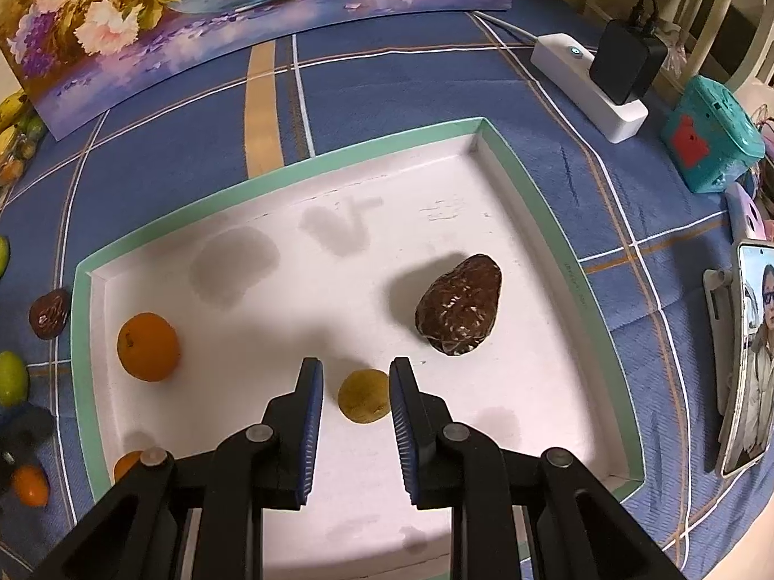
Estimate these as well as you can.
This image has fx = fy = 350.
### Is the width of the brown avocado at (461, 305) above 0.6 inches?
Yes

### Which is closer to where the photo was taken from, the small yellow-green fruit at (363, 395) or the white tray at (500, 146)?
The small yellow-green fruit

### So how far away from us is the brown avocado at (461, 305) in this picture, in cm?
14.3 centimeters

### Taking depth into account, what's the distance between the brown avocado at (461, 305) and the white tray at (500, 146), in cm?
10.3 centimeters

